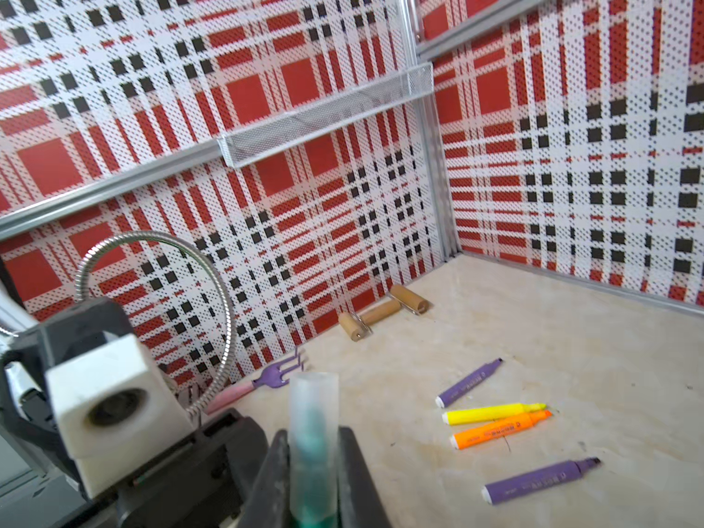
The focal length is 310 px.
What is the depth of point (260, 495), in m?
0.069
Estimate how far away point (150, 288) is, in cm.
62.5
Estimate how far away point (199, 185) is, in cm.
61.0
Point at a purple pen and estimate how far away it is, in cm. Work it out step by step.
Position in the image: (567, 471)
Endpoints: (483, 496), (600, 461)
Size in the image = √((600 - 483)² + (496 - 461)²) = 122 px
True size ≈ 12.6 cm
Distance = focal length · true size / size in the image = 310 · 12.6 / 122 = 32.0 cm
